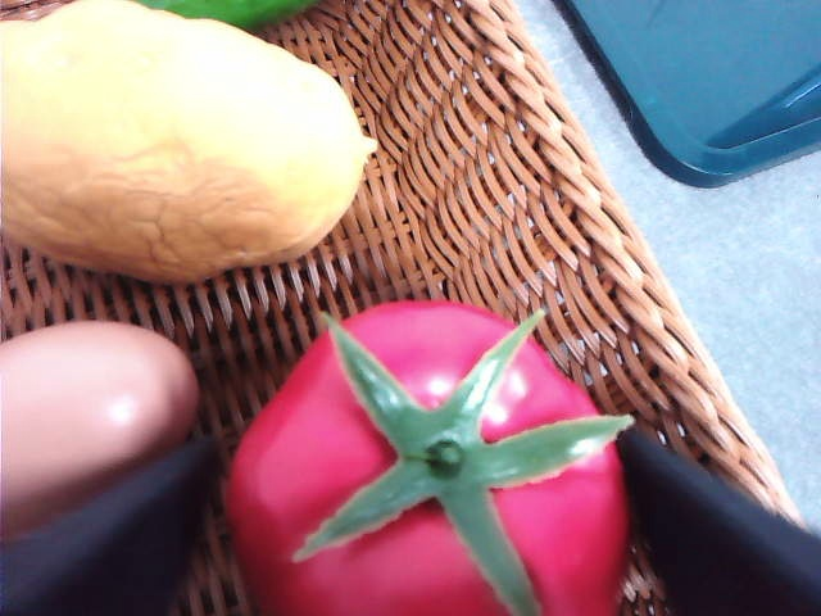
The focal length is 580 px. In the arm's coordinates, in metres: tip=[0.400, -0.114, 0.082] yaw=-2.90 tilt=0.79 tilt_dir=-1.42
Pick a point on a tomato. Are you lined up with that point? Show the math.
Tomato: at (520, 531)
Going straight down, the gripper lands at: (424, 448)
Gap right in the picture ≈ 0.014 m
Gap up in the picture ≈ -0.018 m
Picture right, in the arm's axes = (cos(yaw), sin(yaw)) = (cos(-2.90), sin(-2.90)) = (-0.971, -0.239)
Picture up, in the arm's axes = (-sin(yaw), cos(yaw)) = (0.239, -0.971)
Move = gap right × picture right + gap up × picture up = 0.014 × (-0.971, -0.239) + (-0.018) × (0.239, -0.971) = (-0.018, 0.014) m
New position = tip + move = (0.400, -0.114) + (-0.018, 0.014) = (0.382, -0.100) m
Length of the move = √((-0.018)² + 0.014²) = 0.023 m
Lined up (within 0.02 m)? 0.023 ≥ 0.02, so no
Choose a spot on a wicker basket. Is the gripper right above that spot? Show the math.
Wicker basket: at (489, 205)
Going straight down, the gripper lands at: (424, 448)
Gap right in the picture ≈ 0.020 m
Gap up in the picture ≈ 0.069 m
Picture right, in the arm's axes = (cos(yaw), sin(yaw)) = (cos(-2.90), sin(-2.90)) = (-0.971, -0.239)
Picture up, in the arm's axes = (-sin(yaw), cos(yaw)) = (0.239, -0.971)
Move = gap right × picture right + gap up × picture up = 0.020 × (-0.971, -0.239) + 0.069 × (0.239, -0.971) = (-0.003, -0.072) m
New position = tip + move = (0.400, -0.114) + (-0.003, -0.072) = (0.397, -0.186) m
Length of the move = √((-0.003)² + (-0.072)²) = 0.072 m
Lined up (within 0.02 m)? 0.072 ≥ 0.02, so no
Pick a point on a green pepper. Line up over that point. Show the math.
Green pepper: at (246, 19)
Going straight down, the gripper lands at: (424, 448)
Gap right in the picture ≈ -0.051 m
Gap up in the picture ≈ 0.127 m
Picture right, in the arm's axes = (cos(yaw), sin(yaw)) = (cos(-2.90), sin(-2.90)) = (-0.971, -0.239)
Picture up, in the arm's axes = (-sin(yaw), cos(yaw)) = (0.239, -0.971)
Move = gap right × picture right + gap up × picture up = -0.051 × (-0.971, -0.239) + 0.127 × (0.239, -0.971) = (0.080, -0.111) m
New position = tip + move = (0.400, -0.114) + (0.080, -0.111) = (0.480, -0.225) m
Length of the move = √(0.080² + (-0.111)²) = 0.137 m
Lined up before the move (within 0.02 m)? 0.137 ≥ 0.02, so no
